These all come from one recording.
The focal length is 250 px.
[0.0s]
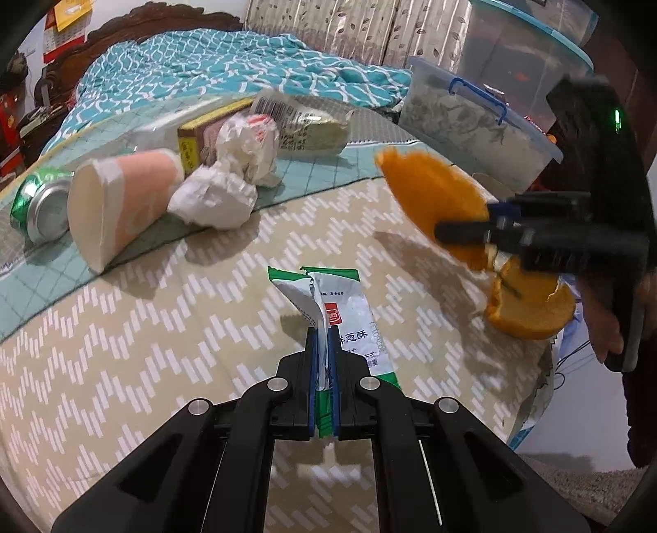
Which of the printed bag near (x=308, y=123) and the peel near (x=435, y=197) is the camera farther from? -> The printed bag.
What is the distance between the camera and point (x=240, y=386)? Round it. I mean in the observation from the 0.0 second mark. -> ~5 inches.
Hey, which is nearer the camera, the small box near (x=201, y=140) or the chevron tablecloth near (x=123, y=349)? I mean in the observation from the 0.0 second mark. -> The chevron tablecloth.
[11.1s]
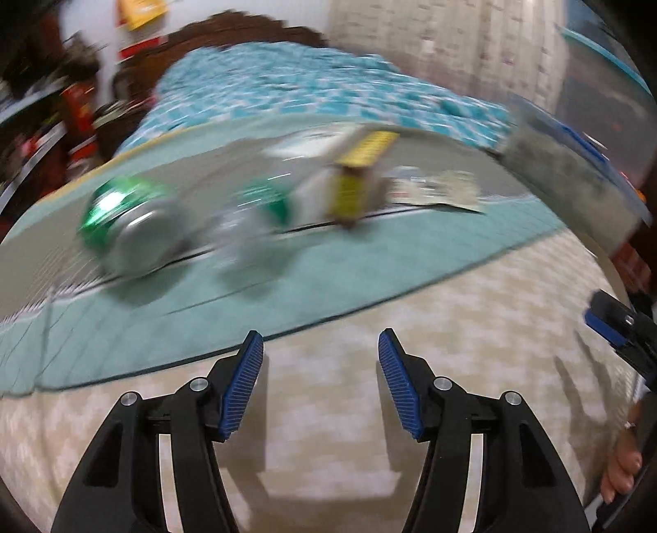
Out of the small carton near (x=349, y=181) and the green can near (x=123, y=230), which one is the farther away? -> The small carton.
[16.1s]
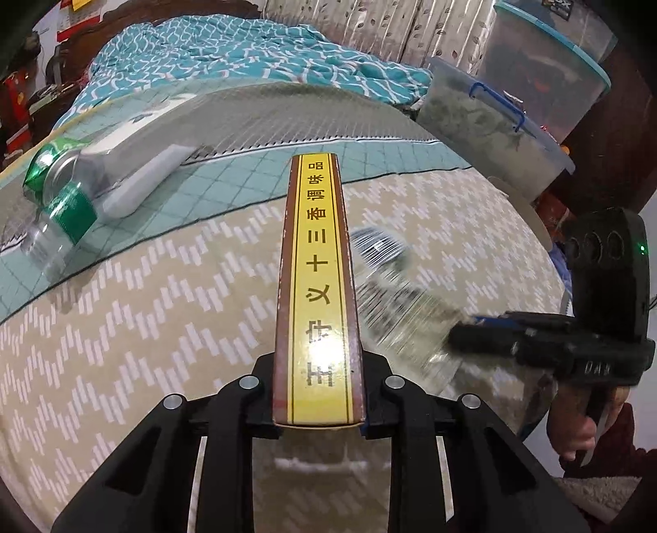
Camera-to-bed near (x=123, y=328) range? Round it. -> ~4 inches.
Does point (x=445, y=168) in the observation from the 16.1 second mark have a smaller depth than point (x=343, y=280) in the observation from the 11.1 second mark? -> No.
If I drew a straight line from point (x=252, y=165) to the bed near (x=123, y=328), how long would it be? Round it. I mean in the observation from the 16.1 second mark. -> ~7 inches.
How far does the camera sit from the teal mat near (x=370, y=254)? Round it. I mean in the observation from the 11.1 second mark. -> ~7 inches.
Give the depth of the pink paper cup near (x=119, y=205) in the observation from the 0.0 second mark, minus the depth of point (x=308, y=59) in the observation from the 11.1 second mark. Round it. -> -47 inches.
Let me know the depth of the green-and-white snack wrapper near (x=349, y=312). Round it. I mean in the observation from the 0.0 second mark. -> ~6 inches.
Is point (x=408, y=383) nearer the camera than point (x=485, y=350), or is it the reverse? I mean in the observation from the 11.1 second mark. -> Point (x=408, y=383).
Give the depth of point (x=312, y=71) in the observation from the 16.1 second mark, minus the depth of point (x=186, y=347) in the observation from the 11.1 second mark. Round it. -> 15 inches.
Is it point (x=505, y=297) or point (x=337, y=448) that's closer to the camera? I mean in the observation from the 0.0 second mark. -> Point (x=337, y=448).
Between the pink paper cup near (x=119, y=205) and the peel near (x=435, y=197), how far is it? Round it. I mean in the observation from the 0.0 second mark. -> ~8 inches.
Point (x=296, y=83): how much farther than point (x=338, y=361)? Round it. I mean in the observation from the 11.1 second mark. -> ~26 inches.
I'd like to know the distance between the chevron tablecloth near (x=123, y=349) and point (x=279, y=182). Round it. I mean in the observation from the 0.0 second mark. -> ~7 inches.
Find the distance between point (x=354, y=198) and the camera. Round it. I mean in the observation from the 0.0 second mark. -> ~9 inches.
